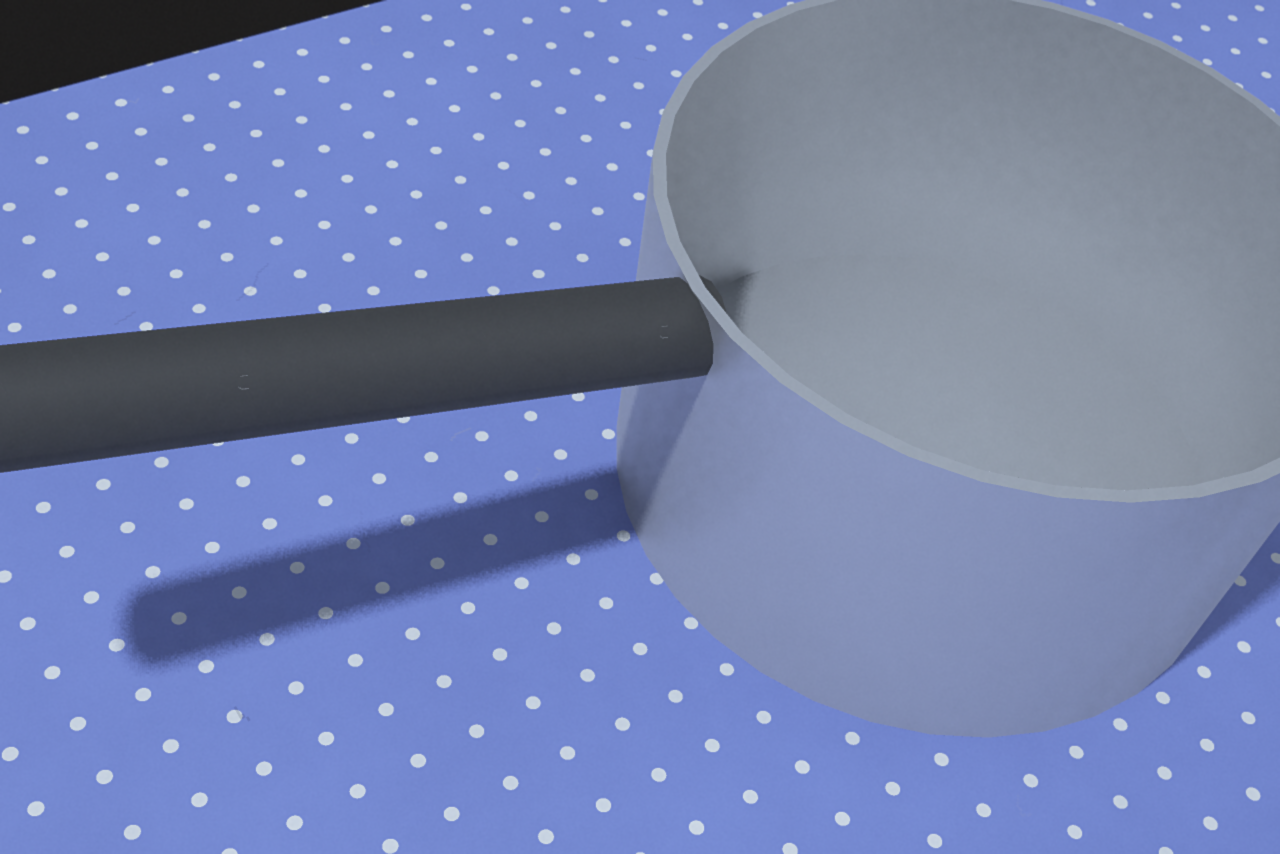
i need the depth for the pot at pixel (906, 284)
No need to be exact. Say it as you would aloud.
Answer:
Four hundred eighty-three millimetres
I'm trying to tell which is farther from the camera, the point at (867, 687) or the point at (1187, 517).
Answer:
The point at (867, 687)
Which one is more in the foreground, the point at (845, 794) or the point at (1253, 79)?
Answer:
The point at (845, 794)
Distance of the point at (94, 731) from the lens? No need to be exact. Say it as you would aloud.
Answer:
Three hundred sixty-two millimetres
